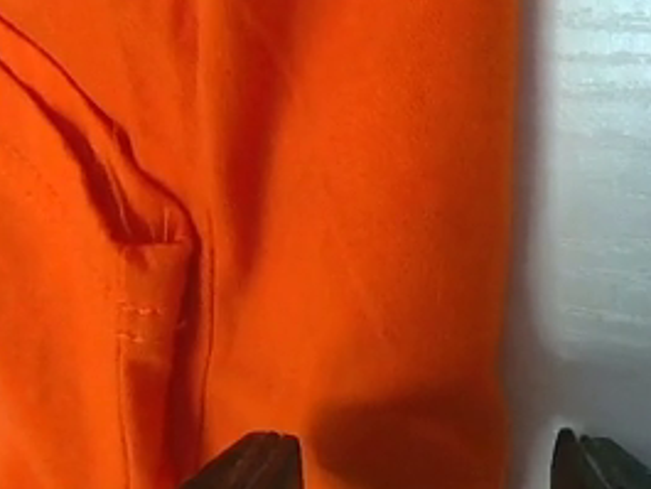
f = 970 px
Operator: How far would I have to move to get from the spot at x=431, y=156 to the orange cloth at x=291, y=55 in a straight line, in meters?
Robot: about 0.028 m
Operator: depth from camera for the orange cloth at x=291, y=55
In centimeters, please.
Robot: about 15.0 cm
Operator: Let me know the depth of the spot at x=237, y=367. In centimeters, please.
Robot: about 17.6 cm
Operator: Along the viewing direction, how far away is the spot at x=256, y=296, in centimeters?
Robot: about 16.8 cm
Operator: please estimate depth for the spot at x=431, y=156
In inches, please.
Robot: about 5.5 in
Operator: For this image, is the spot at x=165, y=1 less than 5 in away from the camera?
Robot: no
